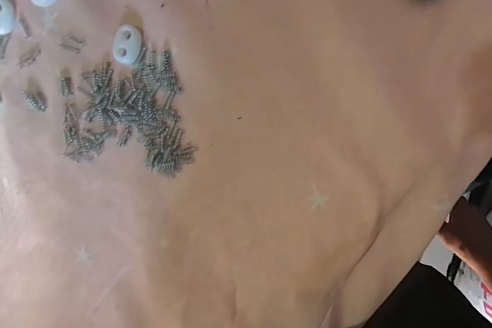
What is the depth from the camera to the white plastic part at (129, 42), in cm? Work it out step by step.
Edge pixels: (127, 24), (127, 65)
True span parallel to the image plane ~ 2.5 cm
Apparent span = 65 - 24 = 41 px
Focal length ~ 270 px
Depth = focal length * true span / apparent span = 270 * 2.5 / 41 = 16.5 cm
